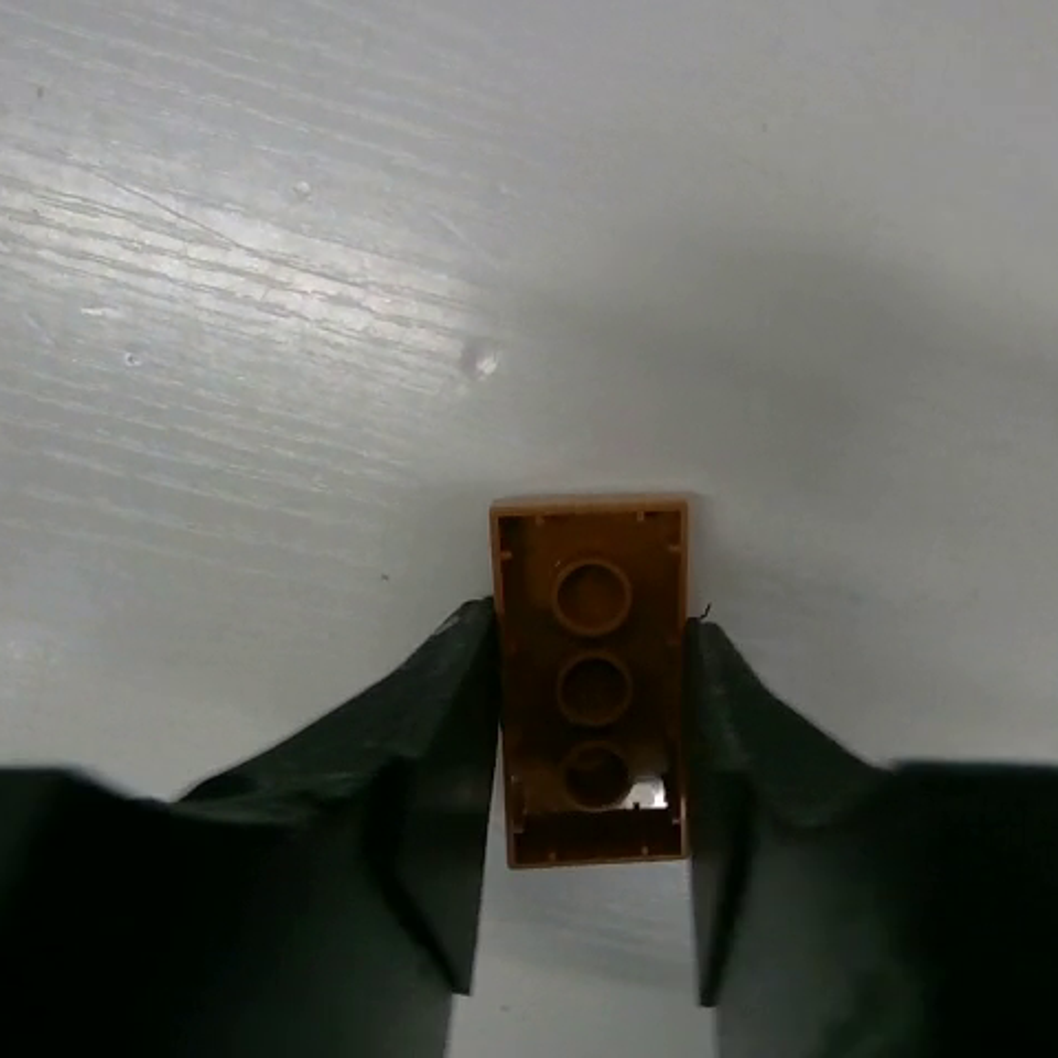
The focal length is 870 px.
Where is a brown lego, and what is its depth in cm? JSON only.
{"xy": [591, 571], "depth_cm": 13.7}
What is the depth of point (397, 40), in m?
0.131
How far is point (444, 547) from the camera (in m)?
0.148
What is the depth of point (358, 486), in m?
0.144
